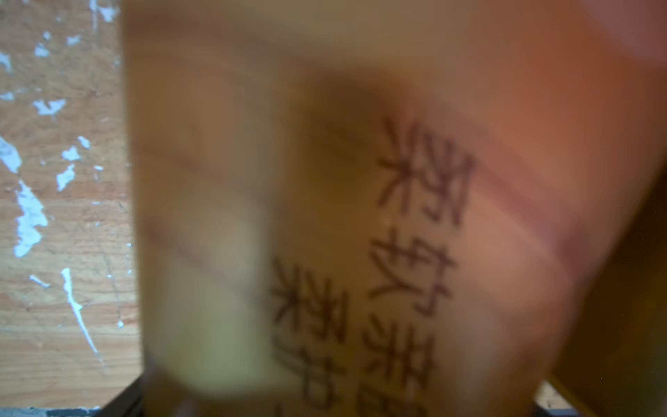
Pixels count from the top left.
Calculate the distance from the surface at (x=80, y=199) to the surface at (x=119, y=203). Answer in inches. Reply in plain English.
The surface at (x=80, y=199) and the surface at (x=119, y=203) sit about 0.8 in from each other.
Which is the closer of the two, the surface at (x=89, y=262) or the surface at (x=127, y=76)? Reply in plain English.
Comparing the surface at (x=89, y=262) and the surface at (x=127, y=76), the smaller distance from the camera belongs to the surface at (x=127, y=76).
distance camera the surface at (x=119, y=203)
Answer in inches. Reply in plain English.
Looking through the camera, the surface at (x=119, y=203) is about 4.4 in away.
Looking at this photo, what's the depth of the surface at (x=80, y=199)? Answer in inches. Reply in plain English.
The distance between the camera and the surface at (x=80, y=199) comes out to 4.4 in.
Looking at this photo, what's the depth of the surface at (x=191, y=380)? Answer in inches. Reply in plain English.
As far as I can tell, the surface at (x=191, y=380) is 2.5 in from the camera.
